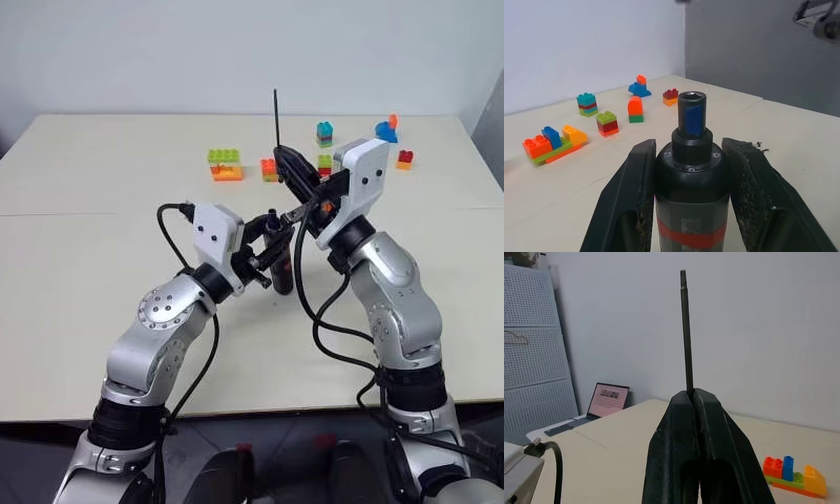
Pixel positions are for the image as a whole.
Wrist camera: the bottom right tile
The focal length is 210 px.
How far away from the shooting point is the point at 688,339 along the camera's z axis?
0.10 metres

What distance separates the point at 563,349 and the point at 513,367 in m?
0.28

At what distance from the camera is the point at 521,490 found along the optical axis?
12.7 centimetres

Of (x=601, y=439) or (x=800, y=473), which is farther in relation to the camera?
(x=601, y=439)

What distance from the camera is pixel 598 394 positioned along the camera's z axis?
1.10 metres

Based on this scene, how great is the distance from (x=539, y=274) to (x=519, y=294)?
0.17 metres

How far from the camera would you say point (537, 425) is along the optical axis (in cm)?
118.0

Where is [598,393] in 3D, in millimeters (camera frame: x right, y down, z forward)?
(-374, 77, 1102)

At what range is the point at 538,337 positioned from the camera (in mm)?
1158

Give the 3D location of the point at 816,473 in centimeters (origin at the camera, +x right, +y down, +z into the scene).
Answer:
(24.5, 15.6, 34.0)

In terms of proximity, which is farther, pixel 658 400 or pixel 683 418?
pixel 658 400

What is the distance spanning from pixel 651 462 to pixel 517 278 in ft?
4.55

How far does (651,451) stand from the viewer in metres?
0.07

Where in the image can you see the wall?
(776, 331)

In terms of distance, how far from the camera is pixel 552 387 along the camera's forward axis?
1229mm

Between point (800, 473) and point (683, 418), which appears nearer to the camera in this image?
point (683, 418)

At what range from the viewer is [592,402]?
1110 millimetres

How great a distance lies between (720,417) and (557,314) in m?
1.41
